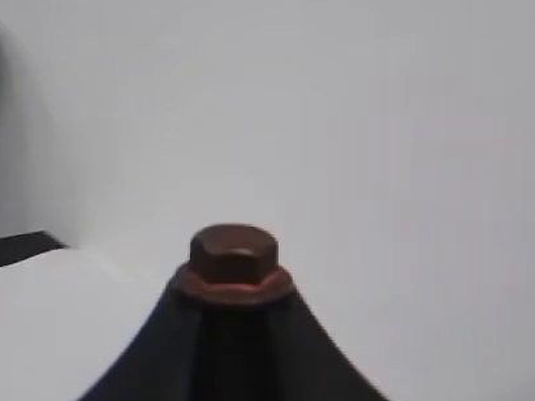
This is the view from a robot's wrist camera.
(1) I'd like to know the width of the rusty bolt at (229, 254).
Solution: 0.010m
(2) how long is the thing, the rusty bolt at (229, 254)
Solution: 0.015m
